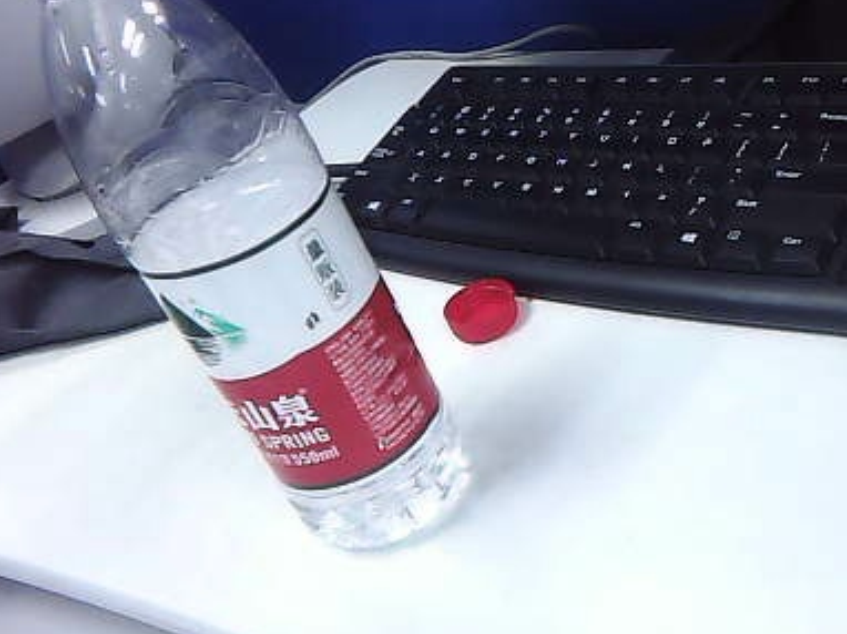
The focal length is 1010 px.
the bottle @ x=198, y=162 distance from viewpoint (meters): 0.269
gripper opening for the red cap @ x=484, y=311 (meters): 0.032
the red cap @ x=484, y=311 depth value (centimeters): 44.6
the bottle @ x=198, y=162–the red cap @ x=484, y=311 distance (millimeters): 192
